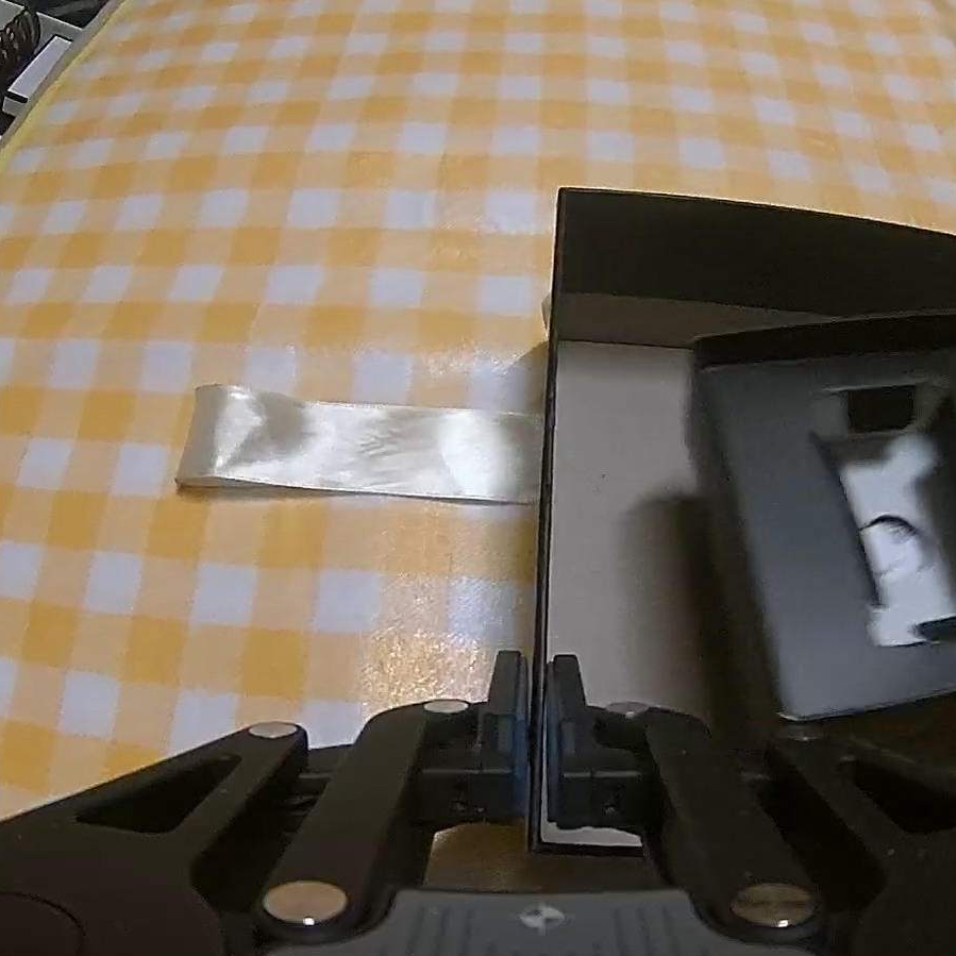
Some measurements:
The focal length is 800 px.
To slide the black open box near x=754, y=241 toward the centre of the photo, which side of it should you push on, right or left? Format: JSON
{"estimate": "right"}

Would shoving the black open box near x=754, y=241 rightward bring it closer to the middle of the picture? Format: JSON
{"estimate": "no"}

